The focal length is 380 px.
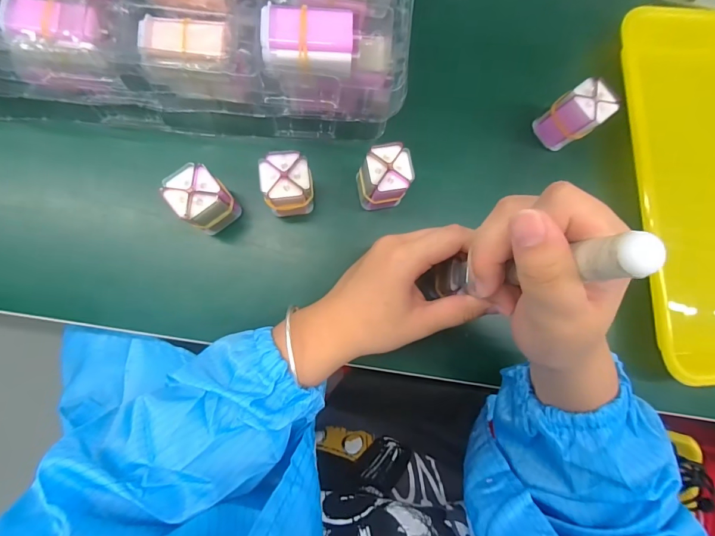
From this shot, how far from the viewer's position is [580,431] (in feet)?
0.743

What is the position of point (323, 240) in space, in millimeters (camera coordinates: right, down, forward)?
(-28, -23, 320)

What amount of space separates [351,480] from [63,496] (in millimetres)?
205

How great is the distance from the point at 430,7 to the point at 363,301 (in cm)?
27.4

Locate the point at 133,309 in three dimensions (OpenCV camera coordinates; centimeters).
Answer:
(-17.8, 3.2, 31.2)

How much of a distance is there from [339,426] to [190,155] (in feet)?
0.975

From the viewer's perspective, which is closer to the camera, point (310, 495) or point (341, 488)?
point (310, 495)

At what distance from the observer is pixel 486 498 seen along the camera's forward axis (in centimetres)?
25.2

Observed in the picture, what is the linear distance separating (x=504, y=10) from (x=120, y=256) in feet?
1.335

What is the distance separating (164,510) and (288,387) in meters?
0.091

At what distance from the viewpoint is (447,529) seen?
0.806 feet

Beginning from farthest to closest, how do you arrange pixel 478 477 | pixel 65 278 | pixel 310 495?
pixel 65 278 > pixel 478 477 > pixel 310 495

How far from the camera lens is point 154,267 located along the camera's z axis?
1.028 ft

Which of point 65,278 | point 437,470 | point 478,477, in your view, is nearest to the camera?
point 478,477

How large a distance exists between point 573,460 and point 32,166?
450 millimetres

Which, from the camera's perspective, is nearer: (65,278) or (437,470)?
(65,278)

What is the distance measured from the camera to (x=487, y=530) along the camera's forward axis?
0.231 metres

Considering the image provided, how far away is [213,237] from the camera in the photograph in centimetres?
31.4

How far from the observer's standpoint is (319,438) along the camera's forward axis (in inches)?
14.64

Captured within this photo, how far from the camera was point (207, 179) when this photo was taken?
0.263 m

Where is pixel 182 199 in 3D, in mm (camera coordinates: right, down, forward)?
(-117, -47, 258)

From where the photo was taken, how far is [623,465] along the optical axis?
0.223 meters

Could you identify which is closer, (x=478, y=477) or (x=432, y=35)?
(x=478, y=477)
